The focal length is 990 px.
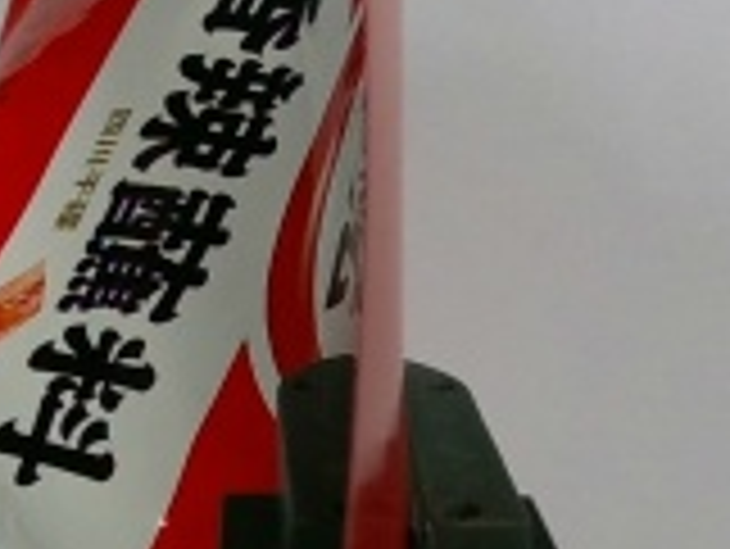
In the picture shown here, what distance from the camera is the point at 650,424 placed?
244mm

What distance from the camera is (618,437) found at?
0.241 metres

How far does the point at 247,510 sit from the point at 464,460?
21mm

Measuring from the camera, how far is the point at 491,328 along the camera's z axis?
0.248 meters

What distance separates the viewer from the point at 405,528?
82mm

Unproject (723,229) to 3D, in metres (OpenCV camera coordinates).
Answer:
(0.094, -0.011, 0.271)

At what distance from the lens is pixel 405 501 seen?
0.084 metres

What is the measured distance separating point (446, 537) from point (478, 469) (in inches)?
0.44

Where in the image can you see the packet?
[92,333]

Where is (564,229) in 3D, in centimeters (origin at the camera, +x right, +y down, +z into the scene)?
(5.1, -1.1, 26.3)

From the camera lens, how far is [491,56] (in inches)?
11.16

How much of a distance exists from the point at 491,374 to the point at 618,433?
0.034 meters

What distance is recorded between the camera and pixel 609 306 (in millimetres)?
256

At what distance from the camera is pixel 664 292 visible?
0.853 ft
